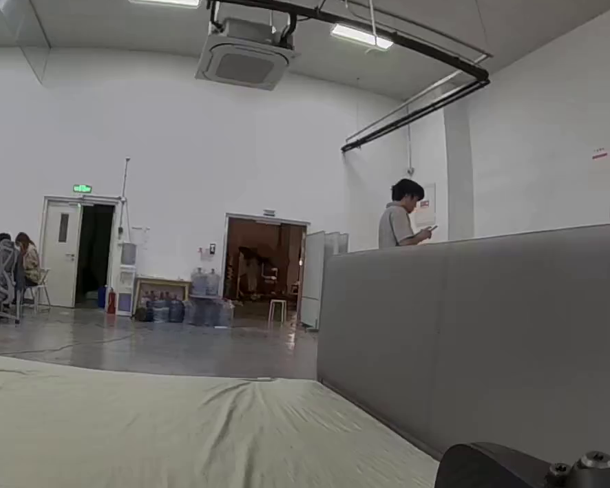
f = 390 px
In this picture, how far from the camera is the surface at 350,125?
8696 mm.
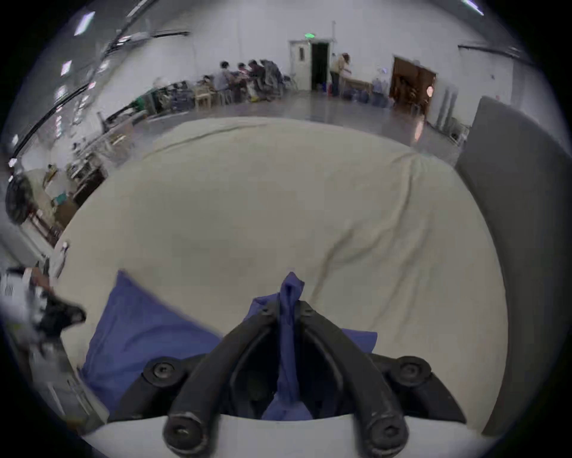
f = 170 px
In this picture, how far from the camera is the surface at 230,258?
312 mm.
